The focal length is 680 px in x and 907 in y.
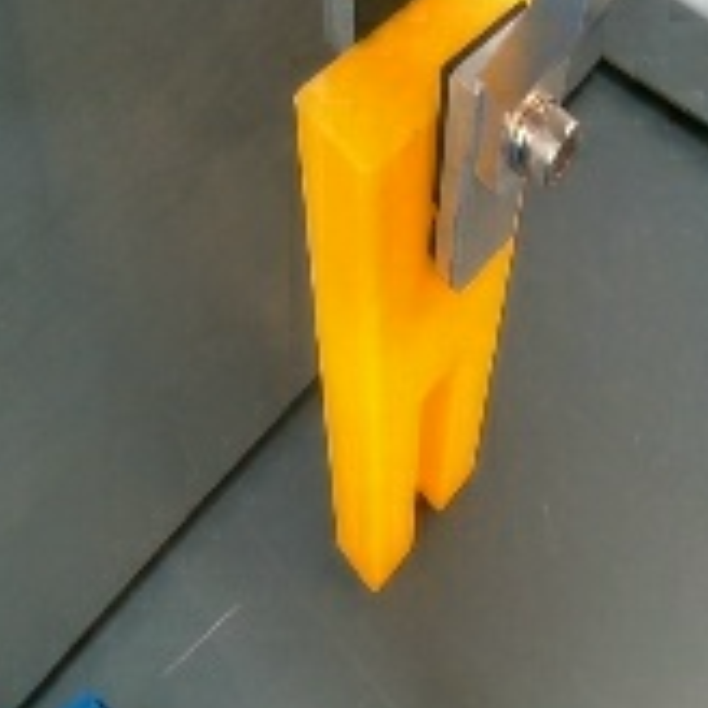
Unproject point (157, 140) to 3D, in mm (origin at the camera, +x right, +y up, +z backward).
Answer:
(-67, 55, -231)

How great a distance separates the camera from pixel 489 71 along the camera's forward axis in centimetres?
10.9

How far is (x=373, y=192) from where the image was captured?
122mm

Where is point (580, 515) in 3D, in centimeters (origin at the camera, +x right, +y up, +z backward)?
(8.2, -4.4, -24.3)

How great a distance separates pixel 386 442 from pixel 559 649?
0.092 m

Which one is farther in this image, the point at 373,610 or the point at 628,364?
the point at 628,364

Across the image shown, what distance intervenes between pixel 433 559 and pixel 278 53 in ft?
0.493

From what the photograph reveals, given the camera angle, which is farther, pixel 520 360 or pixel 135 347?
pixel 520 360

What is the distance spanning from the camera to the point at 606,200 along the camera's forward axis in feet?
1.015

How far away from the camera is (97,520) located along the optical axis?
226 millimetres

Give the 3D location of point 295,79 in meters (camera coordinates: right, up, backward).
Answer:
(-0.022, 0.078, -0.257)

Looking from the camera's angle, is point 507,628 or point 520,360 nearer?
point 507,628

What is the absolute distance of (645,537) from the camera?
23.8 cm

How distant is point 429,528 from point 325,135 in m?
0.146

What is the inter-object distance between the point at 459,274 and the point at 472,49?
3.4 centimetres

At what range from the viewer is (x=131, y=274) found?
229mm

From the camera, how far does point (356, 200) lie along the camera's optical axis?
4.90 inches

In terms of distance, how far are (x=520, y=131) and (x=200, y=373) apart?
15.6 centimetres

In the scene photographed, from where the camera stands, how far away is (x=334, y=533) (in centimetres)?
24.5

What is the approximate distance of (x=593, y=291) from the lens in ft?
0.940

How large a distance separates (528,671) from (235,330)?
0.440 feet
